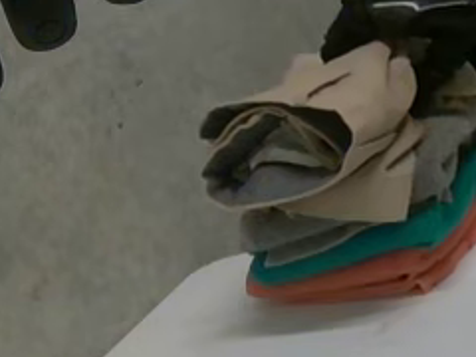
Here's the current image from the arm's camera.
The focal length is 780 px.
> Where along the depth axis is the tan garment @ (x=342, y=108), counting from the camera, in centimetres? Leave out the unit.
56.8
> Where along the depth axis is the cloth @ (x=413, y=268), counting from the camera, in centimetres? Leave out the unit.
63.8
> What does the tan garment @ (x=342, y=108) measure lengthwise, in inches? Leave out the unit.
7.1
